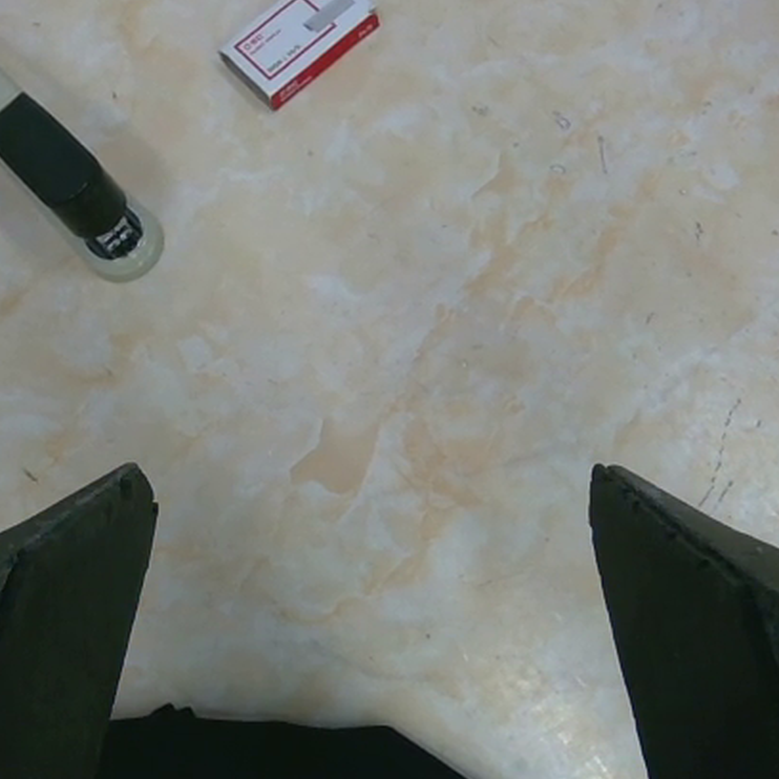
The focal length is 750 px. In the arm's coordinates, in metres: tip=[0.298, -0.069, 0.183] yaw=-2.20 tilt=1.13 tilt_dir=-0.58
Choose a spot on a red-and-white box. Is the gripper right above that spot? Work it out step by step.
Red-and-white box: pixel (294, 41)
Spot straight below the gripper: (417, 537)
Gap right in the picture ≈ -0.054 m
Gap up in the picture ≈ 0.228 m
Picture right, in the arm's axes = (cos(yaw), sin(yaw)) = (cos(-2.20), sin(-2.20)) = (-0.589, -0.808)
Picture up, in the arm's axes = (-sin(yaw), cos(yaw)) = (0.808, -0.589)
Move = gap right · picture right + gap up · picture up = -0.054 · (-0.589, -0.808) + 0.228 · (0.808, -0.589) = (0.216, -0.091) m
Target = tip + move = (0.298, -0.069) + (0.216, -0.091) = (0.514, -0.160) m
Length of the move = √(0.216² + (-0.091)²) = 0.234 m
Lined up (within 0.02 m)? 0.234 ≥ 0.02, so no
